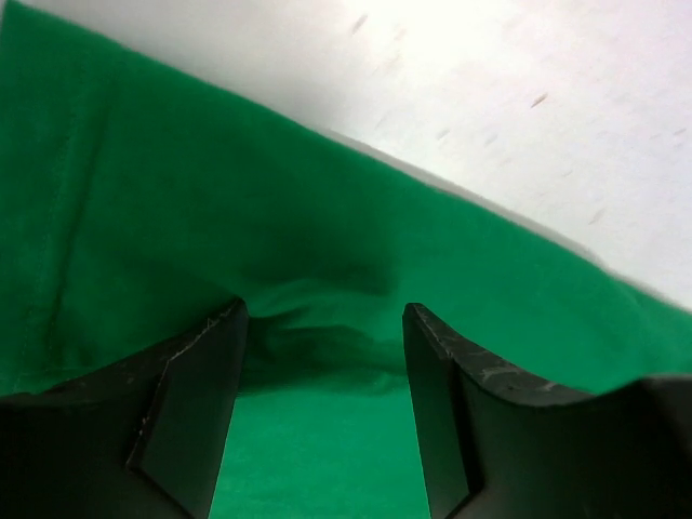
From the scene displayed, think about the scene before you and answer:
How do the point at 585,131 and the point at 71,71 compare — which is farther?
the point at 585,131

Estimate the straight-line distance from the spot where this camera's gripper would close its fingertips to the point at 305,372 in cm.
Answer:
2.7

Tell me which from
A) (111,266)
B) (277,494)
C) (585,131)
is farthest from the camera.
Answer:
(277,494)

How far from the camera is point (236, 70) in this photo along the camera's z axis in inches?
4.17

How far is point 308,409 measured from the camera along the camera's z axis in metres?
0.172

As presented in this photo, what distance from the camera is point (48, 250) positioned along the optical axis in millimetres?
112

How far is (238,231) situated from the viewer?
0.125m

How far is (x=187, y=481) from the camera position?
0.096 meters

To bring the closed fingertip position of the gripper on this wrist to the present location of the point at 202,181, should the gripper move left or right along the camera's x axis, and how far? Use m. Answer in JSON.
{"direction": "left", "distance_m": 0.032}

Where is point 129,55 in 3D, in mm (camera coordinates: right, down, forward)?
(-48, -48, 97)

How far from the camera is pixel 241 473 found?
177 millimetres

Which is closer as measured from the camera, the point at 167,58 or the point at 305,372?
the point at 167,58

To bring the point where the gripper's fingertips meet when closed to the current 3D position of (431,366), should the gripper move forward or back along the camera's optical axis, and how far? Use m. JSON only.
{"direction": "back", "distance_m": 0.047}

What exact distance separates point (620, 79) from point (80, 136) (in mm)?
164

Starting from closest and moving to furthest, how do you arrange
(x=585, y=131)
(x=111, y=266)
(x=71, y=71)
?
(x=71, y=71) < (x=111, y=266) < (x=585, y=131)

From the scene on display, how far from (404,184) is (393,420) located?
11.0 centimetres

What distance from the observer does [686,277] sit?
223 millimetres

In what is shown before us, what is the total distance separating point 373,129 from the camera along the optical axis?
125 millimetres

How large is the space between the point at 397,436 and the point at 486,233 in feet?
0.343

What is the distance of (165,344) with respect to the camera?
0.103 metres

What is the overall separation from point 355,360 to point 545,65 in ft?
0.391

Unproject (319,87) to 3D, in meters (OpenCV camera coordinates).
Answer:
(-0.005, -0.048, 0.114)

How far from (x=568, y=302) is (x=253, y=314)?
0.145 metres

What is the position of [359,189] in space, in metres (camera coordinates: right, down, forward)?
(0.007, -0.023, 0.133)

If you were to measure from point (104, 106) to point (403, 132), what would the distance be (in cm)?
8.1

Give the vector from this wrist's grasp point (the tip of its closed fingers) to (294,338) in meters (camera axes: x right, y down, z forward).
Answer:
(-0.010, 0.010, 0.002)

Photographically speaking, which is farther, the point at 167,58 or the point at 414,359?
the point at 414,359
